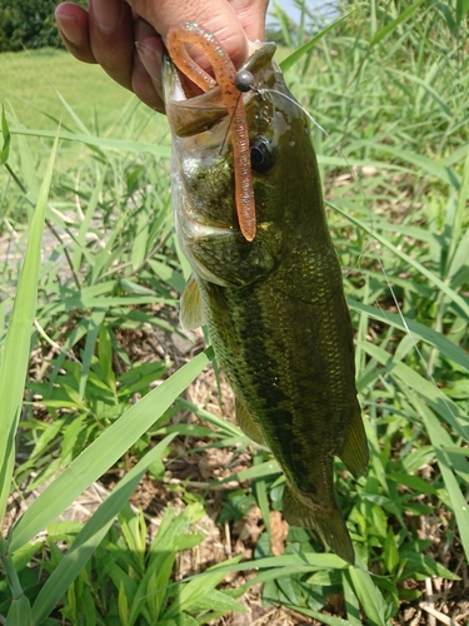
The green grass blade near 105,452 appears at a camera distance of 35.7 cm.
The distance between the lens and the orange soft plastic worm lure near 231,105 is 37.3 cm.
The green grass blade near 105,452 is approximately 1.3 cm in width.
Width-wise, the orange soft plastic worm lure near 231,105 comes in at 0.8 cm.
